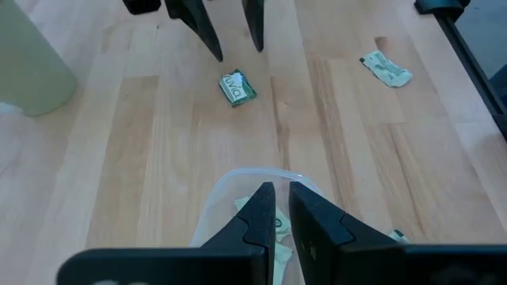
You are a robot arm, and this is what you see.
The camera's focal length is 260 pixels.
To center on the pale green Stevia packet, the arm must translate left.
In the pointing direction, the distance still to close between the jaws and the pale green Stevia packet is 20 centimetres.
Seen from the wrist camera, the pale green Stevia packet sits off the gripper axis vertically, at 1 centimetre up.
